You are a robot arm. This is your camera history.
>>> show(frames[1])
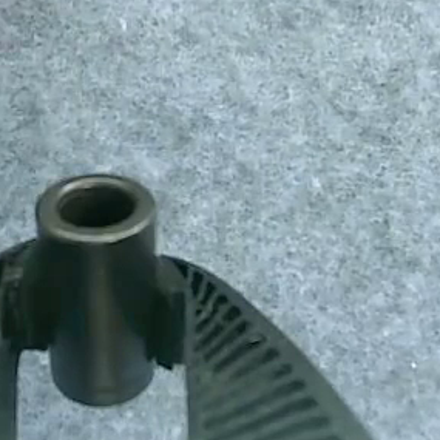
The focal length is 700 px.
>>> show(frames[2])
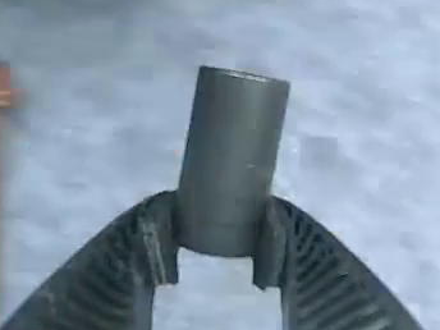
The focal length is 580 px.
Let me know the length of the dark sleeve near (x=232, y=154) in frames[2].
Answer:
Approximately 1.4 inches
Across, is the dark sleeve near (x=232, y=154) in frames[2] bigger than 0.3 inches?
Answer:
Yes
